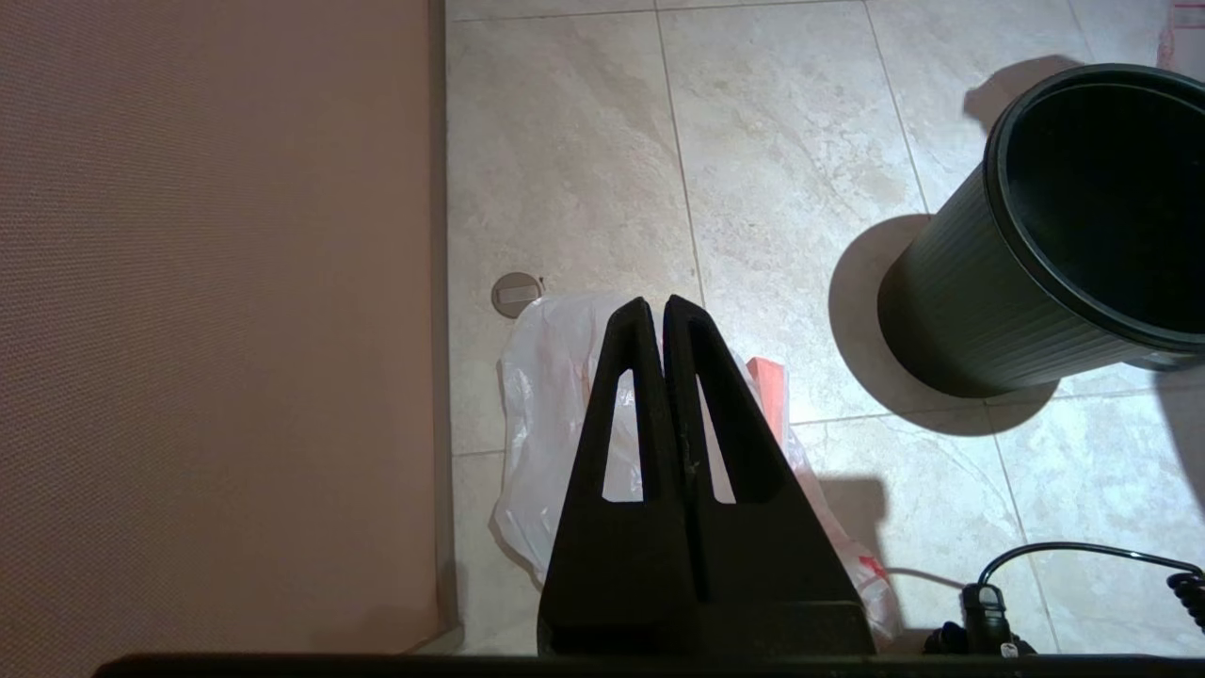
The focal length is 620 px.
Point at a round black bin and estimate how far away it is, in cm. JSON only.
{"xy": [1043, 285], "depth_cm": 45.4}
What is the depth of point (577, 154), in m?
0.822
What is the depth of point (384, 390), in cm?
49.0
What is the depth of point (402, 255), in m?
0.576
